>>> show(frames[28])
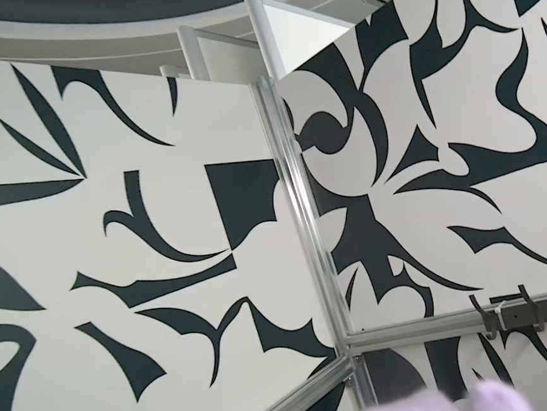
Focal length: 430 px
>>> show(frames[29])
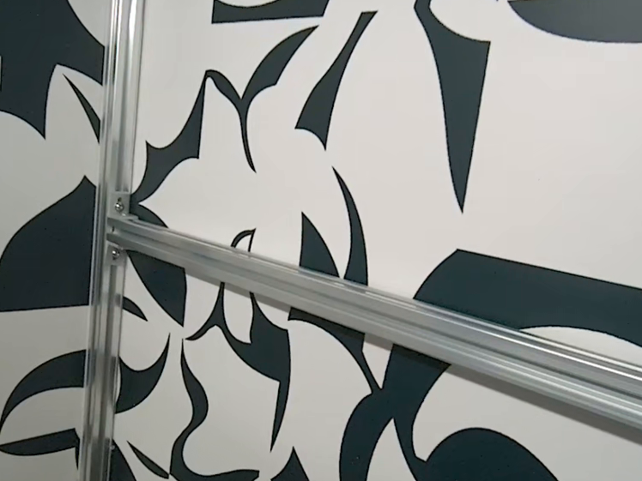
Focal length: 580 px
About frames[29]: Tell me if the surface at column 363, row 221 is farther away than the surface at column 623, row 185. yes
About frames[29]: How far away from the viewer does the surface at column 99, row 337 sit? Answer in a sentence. The estimated depth of the surface at column 99, row 337 from the camera is 767 mm.
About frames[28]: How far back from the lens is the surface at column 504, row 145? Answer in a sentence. The z-distance from the camera to the surface at column 504, row 145 is 542 mm.
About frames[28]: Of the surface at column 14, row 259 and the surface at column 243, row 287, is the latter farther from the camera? yes
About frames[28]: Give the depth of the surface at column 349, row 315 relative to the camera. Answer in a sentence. From where the picture was taken, the surface at column 349, row 315 is about 813 mm away.
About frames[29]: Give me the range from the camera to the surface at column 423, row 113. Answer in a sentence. The image puts the surface at column 423, row 113 at a depth of 476 mm.
